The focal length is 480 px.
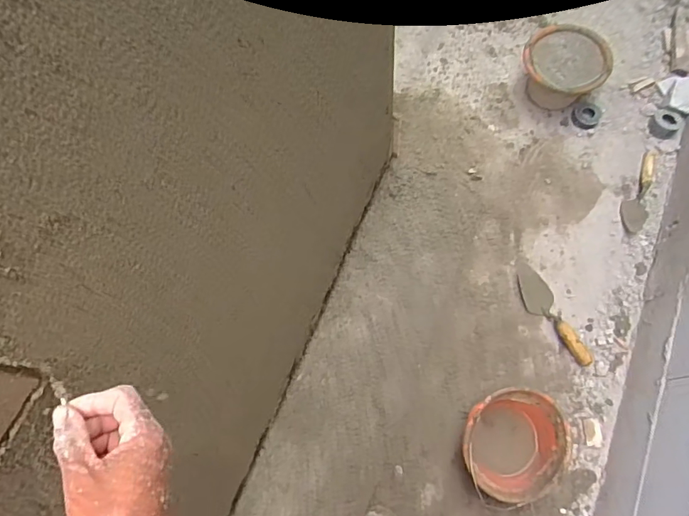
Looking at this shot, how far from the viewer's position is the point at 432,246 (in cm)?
142.4

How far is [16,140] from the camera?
0.939 feet

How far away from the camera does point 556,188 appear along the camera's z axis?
1481mm

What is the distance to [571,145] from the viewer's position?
59.82 inches

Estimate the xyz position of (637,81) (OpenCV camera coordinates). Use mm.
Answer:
(952, -574, 1542)

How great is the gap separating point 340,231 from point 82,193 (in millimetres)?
885

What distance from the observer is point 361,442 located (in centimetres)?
123.3

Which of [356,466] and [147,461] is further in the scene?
[356,466]

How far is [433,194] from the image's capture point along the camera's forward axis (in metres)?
1.48

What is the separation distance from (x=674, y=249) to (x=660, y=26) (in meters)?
0.90

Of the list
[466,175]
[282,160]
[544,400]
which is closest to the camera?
[282,160]

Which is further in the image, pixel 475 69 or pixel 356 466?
pixel 475 69

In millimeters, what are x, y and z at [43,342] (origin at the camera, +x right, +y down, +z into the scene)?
(-230, 64, 365)

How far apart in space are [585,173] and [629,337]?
1.696ft

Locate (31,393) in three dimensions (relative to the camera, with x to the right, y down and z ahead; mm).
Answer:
(-244, 106, 373)

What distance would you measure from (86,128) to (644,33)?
1893 millimetres

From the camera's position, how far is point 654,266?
4.240ft

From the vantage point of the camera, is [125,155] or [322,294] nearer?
[125,155]

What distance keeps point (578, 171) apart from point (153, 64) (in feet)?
4.68

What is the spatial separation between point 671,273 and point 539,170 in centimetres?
49.0

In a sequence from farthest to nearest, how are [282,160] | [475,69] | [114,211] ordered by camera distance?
[475,69] → [282,160] → [114,211]

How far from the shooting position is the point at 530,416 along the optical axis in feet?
3.78

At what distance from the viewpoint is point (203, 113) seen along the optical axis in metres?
0.46
